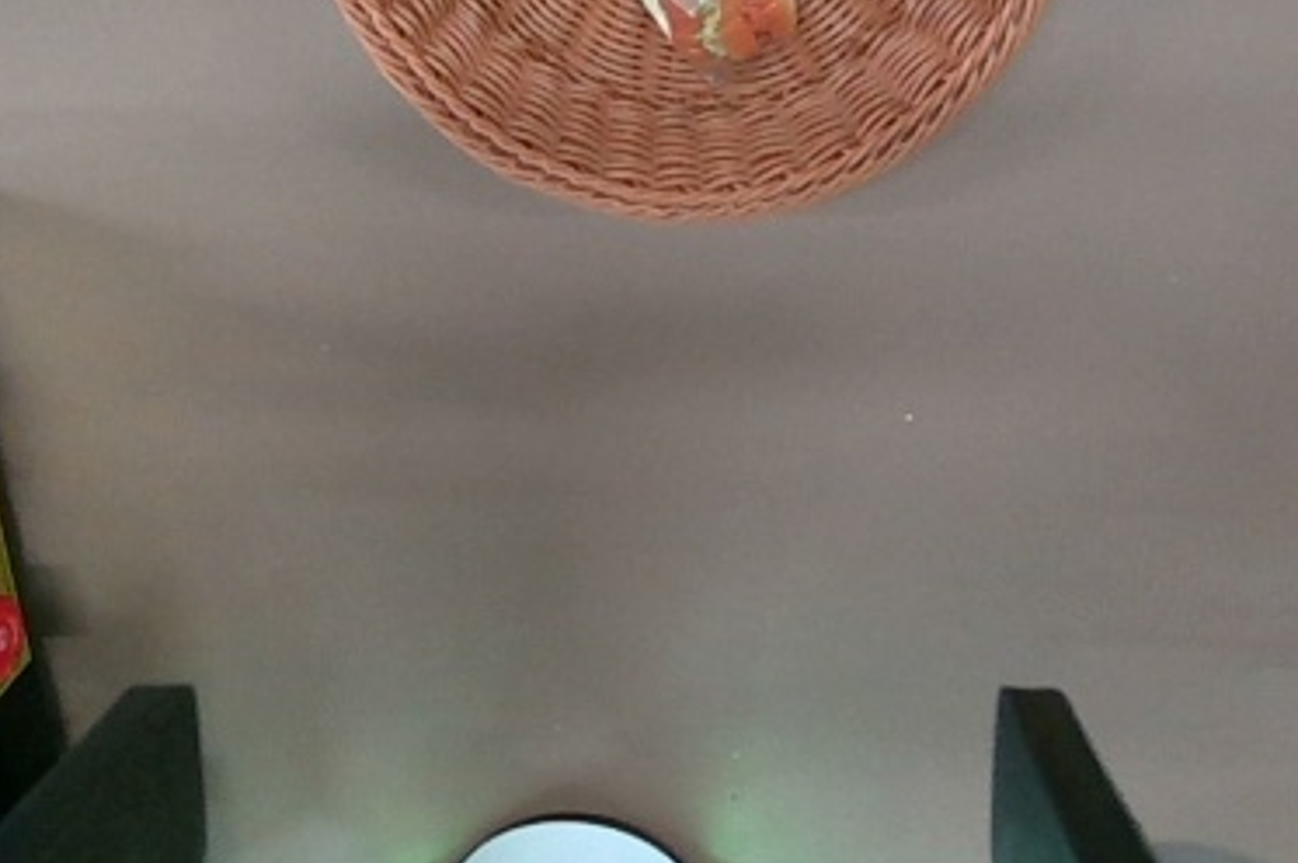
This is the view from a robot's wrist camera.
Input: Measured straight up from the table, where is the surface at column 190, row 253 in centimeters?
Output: 0.0 cm.
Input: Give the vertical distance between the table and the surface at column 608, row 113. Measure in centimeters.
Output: 2.2 cm.
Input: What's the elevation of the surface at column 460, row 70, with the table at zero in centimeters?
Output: 4.0 cm.
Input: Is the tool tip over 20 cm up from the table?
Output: Yes.
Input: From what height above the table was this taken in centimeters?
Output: 56.8 cm.
